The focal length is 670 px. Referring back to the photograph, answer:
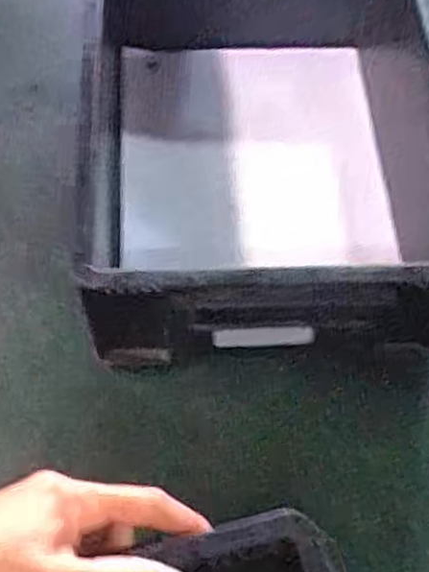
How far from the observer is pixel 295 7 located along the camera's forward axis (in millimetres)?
609

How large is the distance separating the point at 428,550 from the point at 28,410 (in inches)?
10.82

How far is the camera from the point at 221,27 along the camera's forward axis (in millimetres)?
623

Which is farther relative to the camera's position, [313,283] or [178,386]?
[178,386]

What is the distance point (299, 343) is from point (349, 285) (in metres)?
0.085

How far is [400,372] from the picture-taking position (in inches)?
18.17

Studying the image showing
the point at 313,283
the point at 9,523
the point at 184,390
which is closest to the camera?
the point at 9,523

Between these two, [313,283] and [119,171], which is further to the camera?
[119,171]

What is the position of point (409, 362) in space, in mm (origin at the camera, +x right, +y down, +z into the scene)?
(132, 53, 464)

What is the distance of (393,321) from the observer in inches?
18.17

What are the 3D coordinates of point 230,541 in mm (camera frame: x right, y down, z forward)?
(8, 117, 297)

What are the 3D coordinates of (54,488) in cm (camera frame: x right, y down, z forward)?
(-7.3, 9.3, 29.5)

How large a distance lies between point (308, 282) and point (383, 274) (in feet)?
0.136

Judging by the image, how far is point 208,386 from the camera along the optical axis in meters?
0.458

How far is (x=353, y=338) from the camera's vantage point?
461 millimetres

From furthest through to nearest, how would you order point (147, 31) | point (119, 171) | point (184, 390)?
point (147, 31)
point (119, 171)
point (184, 390)

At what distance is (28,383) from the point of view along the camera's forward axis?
0.458 m

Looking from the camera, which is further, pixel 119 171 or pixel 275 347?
pixel 119 171

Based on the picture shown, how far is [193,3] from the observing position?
594 millimetres

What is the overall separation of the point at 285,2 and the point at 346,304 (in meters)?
0.323

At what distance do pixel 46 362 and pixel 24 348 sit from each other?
2.2cm

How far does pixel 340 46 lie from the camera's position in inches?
25.11

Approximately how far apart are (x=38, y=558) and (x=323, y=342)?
253 mm
